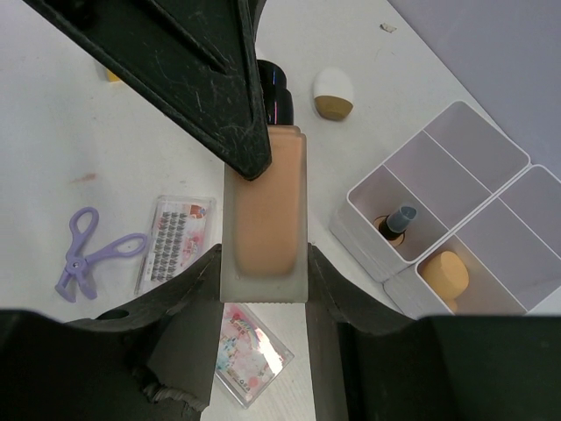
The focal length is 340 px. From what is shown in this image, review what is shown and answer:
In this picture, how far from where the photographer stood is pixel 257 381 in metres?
0.31

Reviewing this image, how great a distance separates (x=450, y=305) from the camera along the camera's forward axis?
1.162 feet

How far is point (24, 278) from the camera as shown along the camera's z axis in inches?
12.90

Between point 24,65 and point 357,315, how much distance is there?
0.55m

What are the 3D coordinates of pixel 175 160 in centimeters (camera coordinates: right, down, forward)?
(-12.8, -6.7, 41.7)

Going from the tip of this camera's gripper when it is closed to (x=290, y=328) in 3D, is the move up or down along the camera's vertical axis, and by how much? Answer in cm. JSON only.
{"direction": "down", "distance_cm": 9.8}

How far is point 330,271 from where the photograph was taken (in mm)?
111

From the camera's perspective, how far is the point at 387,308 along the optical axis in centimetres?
8.3

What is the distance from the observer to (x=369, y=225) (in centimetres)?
34.2

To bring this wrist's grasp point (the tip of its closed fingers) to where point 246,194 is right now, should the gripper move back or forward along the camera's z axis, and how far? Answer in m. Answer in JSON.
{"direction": "back", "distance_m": 0.026}

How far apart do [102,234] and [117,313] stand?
32.2 cm

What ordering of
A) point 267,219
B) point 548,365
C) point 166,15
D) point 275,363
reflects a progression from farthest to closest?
point 275,363
point 267,219
point 166,15
point 548,365

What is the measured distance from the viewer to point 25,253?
0.34m

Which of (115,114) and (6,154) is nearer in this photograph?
(6,154)

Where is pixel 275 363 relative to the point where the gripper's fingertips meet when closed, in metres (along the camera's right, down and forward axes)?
(0.002, 0.121, 0.170)

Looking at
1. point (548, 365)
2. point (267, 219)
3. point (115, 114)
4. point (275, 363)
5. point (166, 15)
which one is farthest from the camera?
point (115, 114)

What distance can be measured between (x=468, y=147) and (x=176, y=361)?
0.38m

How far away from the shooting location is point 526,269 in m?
0.34

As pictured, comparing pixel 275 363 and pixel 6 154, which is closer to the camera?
pixel 275 363

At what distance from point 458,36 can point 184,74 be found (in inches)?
24.22

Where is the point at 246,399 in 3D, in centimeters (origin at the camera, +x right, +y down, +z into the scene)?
(-3.0, 16.3, 30.3)

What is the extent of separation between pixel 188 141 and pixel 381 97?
0.30 metres

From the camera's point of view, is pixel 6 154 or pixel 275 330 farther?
pixel 6 154

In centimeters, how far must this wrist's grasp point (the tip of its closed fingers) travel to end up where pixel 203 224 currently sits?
24.3

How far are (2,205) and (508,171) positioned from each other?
0.52m

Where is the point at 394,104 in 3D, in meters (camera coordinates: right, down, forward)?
(0.175, -0.171, 0.528)

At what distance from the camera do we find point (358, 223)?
13.93 inches
